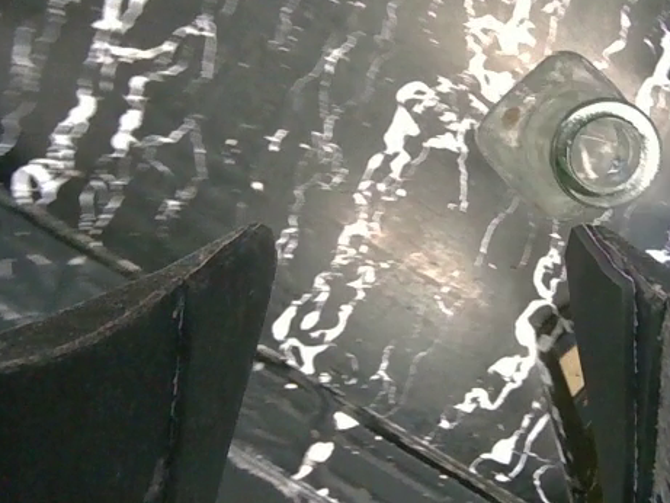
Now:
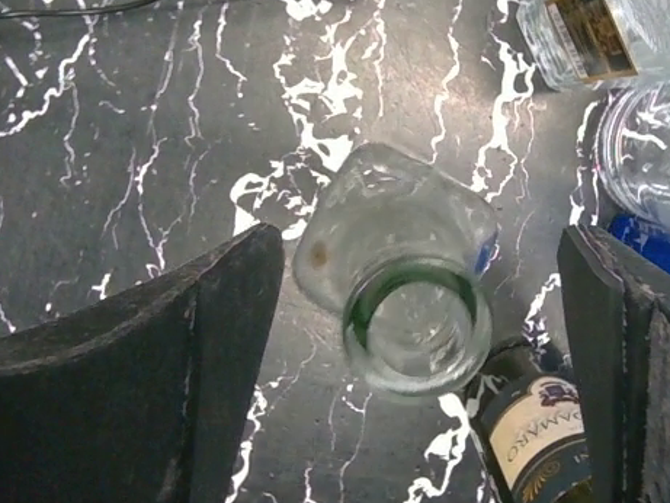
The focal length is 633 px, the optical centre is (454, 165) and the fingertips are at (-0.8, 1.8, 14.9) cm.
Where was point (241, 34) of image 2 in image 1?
out of view
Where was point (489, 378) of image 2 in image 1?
[565, 321]
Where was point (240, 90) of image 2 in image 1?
[433, 10]
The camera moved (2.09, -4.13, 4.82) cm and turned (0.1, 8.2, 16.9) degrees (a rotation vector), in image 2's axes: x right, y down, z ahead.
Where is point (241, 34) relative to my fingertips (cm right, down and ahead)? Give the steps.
Same point in image 1: out of view, so can't triangulate
Depth by eye: about 35.7 cm
Right of the camera = (x - centre x) * depth / focal length = (241 - 454) * 35.7 / 633 = -12.0 cm
Down from the camera = (y - centre y) * depth / focal length = (34 - 165) * 35.7 / 633 = -7.4 cm
Offset = (right, down, depth) - fingertips = (-12.0, -7.4, 35.7) - (-0.8, 1.8, 14.9) = (-11.2, -9.2, 20.8) cm
If I closed now, would that point be between the fingertips? no
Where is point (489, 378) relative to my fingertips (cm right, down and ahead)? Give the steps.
Same point in image 1: (565, 321)
Lens distortion: small
With the camera's turn undone = (565, 321) rotated by (-0.1, -8.2, -16.9) degrees = (514, 294)
Parallax in y = 294 - 378 = -84 px
Pixels from centre = 294 - 165 = 129 px
Depth = (focal length * move down - pixels from centre * move ahead) / parallax = (633 * (-4.13) - 129 * 4.82) / (-84) = (-2614.29 - 621.78) / (-84) = -3236.07 / (-84) = 38.5 cm
Right of the camera = (x - centre x) * depth / focal length = (489 - 454) * 38.5 / 633 = 2.1 cm
Down from the camera = (y - centre y) * depth / focal length = (378 - 165) * 38.5 / 633 = 13.0 cm
Offset = (right, down, depth) - fingertips = (2.1, 13.0, 38.5) - (-0.8, 1.8, 14.9) = (2.9, 11.2, 23.6) cm
If I closed now, would that point be between the fingertips? no
